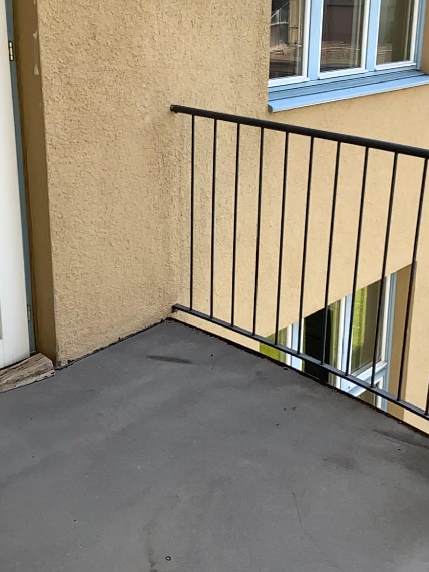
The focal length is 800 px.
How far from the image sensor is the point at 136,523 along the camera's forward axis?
8.10 feet

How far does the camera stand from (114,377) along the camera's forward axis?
3.33 m

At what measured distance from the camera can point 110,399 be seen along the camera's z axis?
316 centimetres

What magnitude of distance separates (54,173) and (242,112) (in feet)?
3.67

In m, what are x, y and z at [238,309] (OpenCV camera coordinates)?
(0.13, 0.12, 4.28)

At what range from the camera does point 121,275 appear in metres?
3.55

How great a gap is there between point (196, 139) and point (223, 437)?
4.74 ft

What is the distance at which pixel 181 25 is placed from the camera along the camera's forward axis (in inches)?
135

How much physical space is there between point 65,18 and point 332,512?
199 centimetres

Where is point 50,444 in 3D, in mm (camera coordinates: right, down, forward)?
(-577, 555, 2865)

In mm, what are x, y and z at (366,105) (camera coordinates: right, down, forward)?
(937, -1109, 4880)

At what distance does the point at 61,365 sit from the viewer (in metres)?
3.42

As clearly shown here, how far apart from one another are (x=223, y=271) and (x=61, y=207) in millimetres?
1133

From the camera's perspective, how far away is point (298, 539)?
2.42 metres

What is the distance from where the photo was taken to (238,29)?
3.73 m

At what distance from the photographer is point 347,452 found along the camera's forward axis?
2.83 meters
